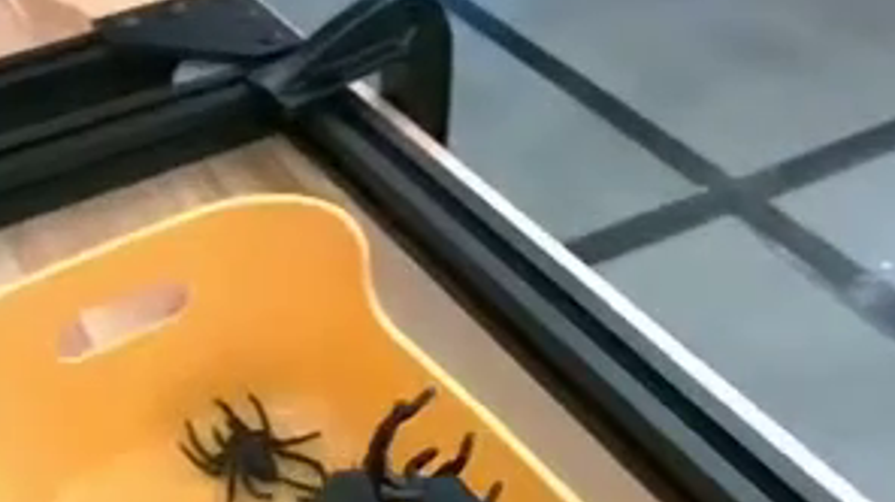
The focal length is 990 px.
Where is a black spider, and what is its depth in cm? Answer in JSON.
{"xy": [249, 458], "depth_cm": 23.5}
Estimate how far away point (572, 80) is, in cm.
202.0
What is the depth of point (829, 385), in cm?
138.4
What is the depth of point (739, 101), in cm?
193.7
